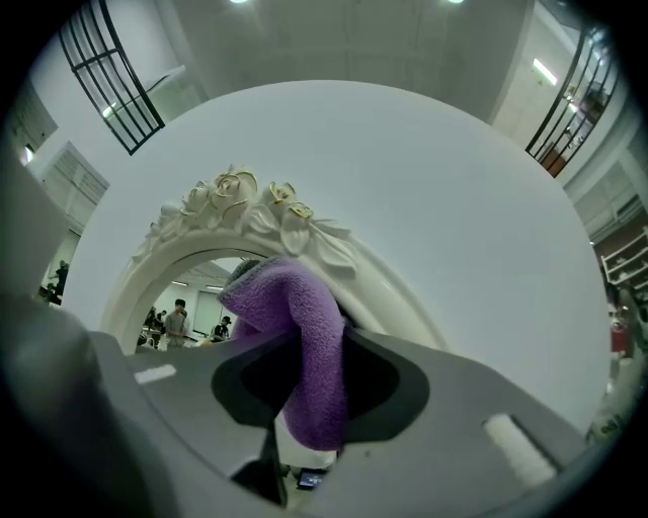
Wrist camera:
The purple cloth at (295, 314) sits 9.6 cm from the camera.
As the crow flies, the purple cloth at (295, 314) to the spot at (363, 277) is 5.4 cm.
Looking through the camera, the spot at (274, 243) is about 12.5 cm away.
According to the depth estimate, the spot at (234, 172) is 13.8 cm from the camera.
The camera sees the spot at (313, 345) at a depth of 8.8 cm.
